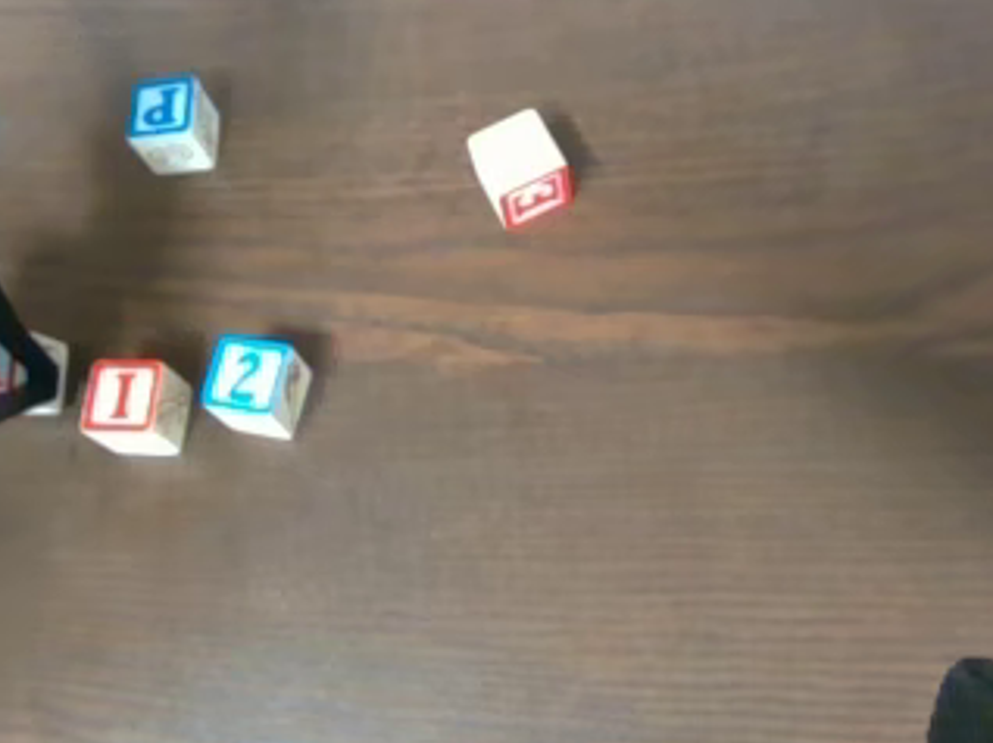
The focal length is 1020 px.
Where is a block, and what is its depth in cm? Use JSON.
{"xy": [516, 157], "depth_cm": 39.8}
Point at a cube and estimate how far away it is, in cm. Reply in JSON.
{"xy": [176, 123], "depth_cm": 43.4}
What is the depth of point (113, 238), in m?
0.457
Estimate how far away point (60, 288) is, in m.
0.453
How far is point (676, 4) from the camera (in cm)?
44.4
